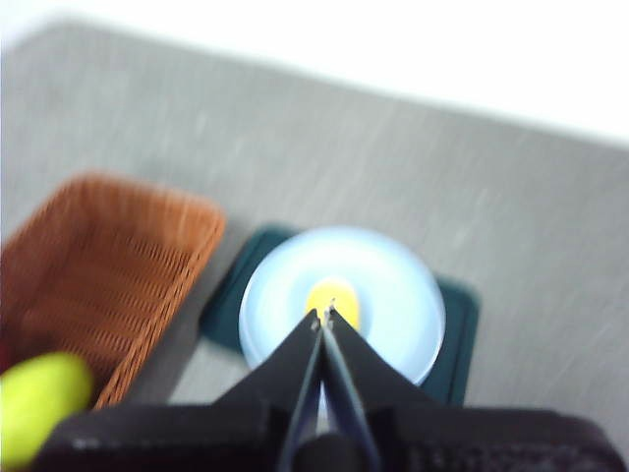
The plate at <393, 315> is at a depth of 457 mm.
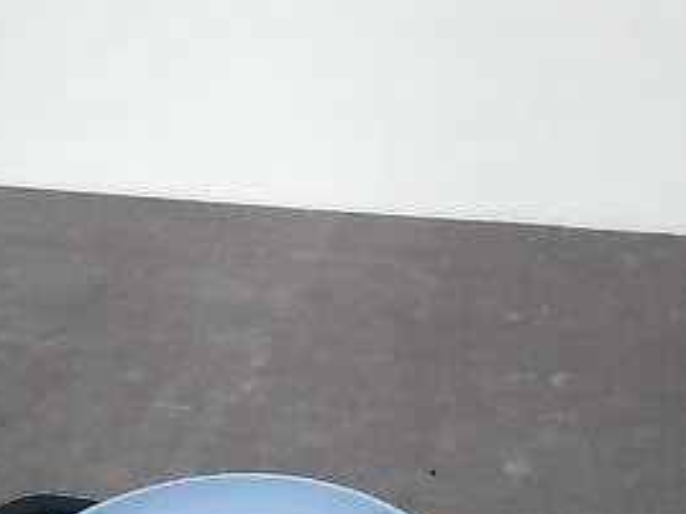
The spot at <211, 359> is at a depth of 650 mm.
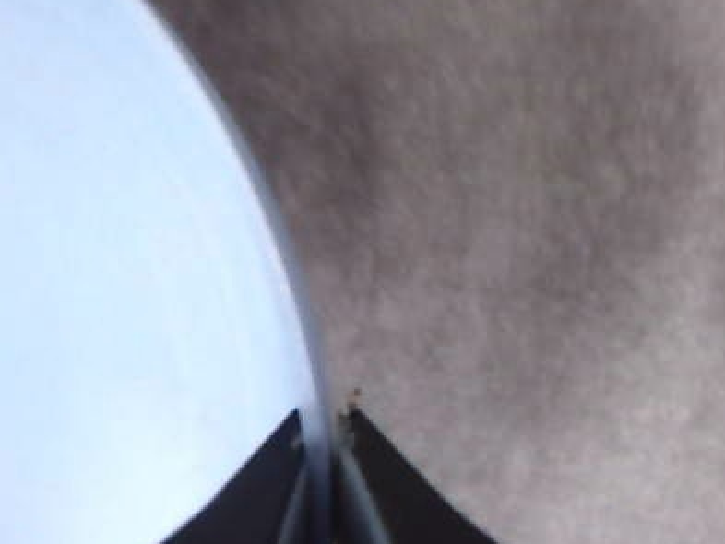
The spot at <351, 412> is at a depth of 128 mm.
